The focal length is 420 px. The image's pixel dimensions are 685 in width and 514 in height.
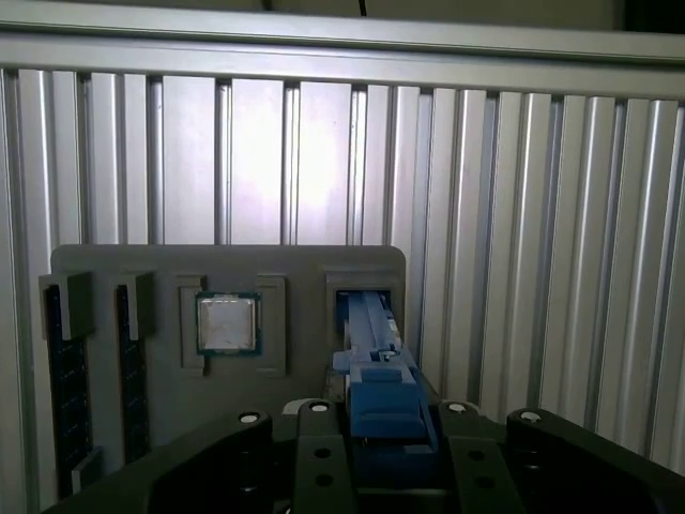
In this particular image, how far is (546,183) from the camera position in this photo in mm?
257

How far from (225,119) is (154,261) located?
0.091 m

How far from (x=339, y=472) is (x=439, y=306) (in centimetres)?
19.1

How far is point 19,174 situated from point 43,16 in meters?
0.087

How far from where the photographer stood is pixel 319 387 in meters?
0.255

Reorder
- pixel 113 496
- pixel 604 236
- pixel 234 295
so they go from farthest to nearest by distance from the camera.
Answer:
1. pixel 604 236
2. pixel 234 295
3. pixel 113 496

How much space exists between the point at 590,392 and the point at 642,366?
38mm

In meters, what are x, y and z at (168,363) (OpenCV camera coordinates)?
(-0.103, 0.060, 0.248)

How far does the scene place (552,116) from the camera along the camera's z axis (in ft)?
0.834

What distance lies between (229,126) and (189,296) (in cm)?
10.0

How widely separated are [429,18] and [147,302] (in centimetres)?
22.7

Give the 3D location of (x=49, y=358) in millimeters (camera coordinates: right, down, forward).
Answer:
(-156, 51, 222)

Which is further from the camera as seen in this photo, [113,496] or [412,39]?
[412,39]

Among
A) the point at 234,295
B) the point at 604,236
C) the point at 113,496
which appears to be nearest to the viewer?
the point at 113,496

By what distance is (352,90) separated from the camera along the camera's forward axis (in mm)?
245

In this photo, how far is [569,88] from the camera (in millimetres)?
251

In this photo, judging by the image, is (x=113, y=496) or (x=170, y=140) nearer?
(x=113, y=496)

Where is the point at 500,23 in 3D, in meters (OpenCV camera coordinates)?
(0.091, -0.139, 0.244)

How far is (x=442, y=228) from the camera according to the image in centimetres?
25.7

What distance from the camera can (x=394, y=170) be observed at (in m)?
0.251

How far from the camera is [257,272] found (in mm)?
245

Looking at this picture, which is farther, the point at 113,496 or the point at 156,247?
the point at 156,247

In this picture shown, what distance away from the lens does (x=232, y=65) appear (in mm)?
238
